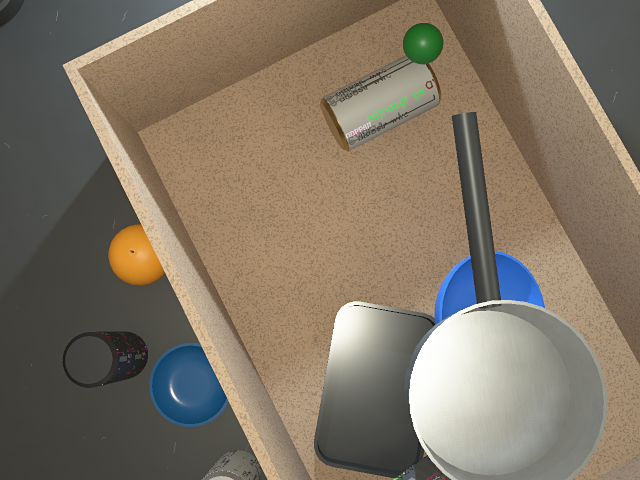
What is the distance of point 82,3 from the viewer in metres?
0.915

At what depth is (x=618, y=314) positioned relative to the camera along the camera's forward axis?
2.767ft

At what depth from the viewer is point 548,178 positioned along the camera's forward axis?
843 millimetres

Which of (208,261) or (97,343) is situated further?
(208,261)

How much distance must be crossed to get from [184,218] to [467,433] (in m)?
0.389

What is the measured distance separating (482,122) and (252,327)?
35.3cm

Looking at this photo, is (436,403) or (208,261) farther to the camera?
(208,261)

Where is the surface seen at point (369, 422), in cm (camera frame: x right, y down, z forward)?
(5.5, 20.1, 85.0)

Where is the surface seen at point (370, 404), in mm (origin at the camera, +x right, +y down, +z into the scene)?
(56, 182, 852)

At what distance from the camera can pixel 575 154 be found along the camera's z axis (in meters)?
0.745

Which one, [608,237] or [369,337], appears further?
[369,337]

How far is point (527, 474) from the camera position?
2.365ft

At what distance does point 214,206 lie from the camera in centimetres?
88.3

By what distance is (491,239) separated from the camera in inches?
26.76

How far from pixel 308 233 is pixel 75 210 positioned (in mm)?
269

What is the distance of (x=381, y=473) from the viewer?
0.818 meters

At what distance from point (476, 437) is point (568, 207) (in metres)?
0.266

